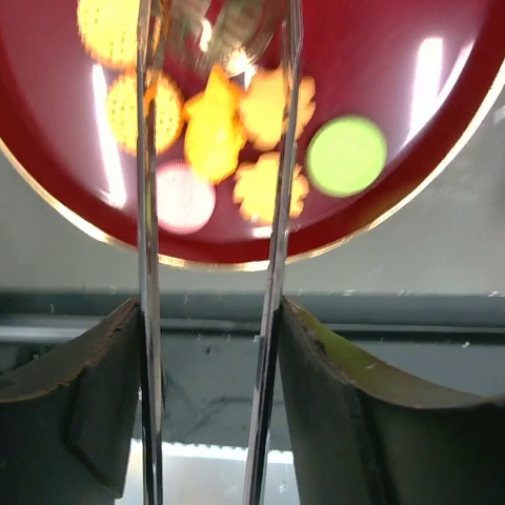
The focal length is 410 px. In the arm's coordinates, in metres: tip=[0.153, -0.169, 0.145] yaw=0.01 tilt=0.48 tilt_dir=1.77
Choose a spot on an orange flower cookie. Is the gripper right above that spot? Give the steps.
Orange flower cookie: at (255, 194)
Going straight down, the gripper lands at: (232, 205)
Offset right in the picture: about 0.014 m
Offset up in the picture: about 0.011 m
Picture right, in the arm's axes = (cos(yaw), sin(yaw)) = (cos(0.01), sin(0.01)) = (1.000, 0.010)
Picture up, in the arm's axes = (-sin(yaw), cos(yaw)) = (-0.010, 1.000)
Move = offset right * picture right + offset up * picture up = 0.014 * (1.000, 0.010) + 0.011 * (-0.010, 1.000) = (0.014, 0.011) m
Goal = tip + move = (0.153, -0.169) + (0.014, 0.011) = (0.167, -0.158) m
Length of the move = sqrt(0.014^2 + 0.011^2) = 0.018 m
Lined up (within 0.02 m)? 0.018 < 0.02, so yes
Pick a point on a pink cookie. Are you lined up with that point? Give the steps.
Pink cookie: at (186, 199)
Going straight down, the gripper lands at: (232, 205)
Offset right in the picture: about -0.029 m
Offset up in the picture: about 0.004 m
Picture right, in the arm's axes = (cos(yaw), sin(yaw)) = (cos(0.01), sin(0.01)) = (1.000, 0.010)
Picture up, in the arm's axes = (-sin(yaw), cos(yaw)) = (-0.010, 1.000)
Move = offset right * picture right + offset up * picture up = -0.029 * (1.000, 0.010) + 0.004 * (-0.010, 1.000) = (-0.029, 0.004) m
Goal = tip + move = (0.153, -0.169) + (-0.029, 0.004) = (0.124, -0.165) m
Length of the move = sqrt((-0.029)^2 + 0.004^2) = 0.029 m
Lined up (within 0.02 m)? 0.029 >= 0.02, so no
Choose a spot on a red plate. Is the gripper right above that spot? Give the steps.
Red plate: at (413, 65)
Going straight down, the gripper lands at: (232, 205)
Offset right in the picture: about 0.099 m
Offset up in the picture: about 0.082 m
Picture right, in the arm's axes = (cos(yaw), sin(yaw)) = (cos(0.01), sin(0.01)) = (1.000, 0.010)
Picture up, in the arm's axes = (-sin(yaw), cos(yaw)) = (-0.010, 1.000)
Move = offset right * picture right + offset up * picture up = 0.099 * (1.000, 0.010) + 0.082 * (-0.010, 1.000) = (0.098, 0.083) m
Goal = tip + move = (0.153, -0.169) + (0.098, 0.083) = (0.251, -0.086) m
Length of the move = sqrt(0.098^2 + 0.083^2) = 0.128 m
Lined up (within 0.02 m)? 0.128 >= 0.02, so no
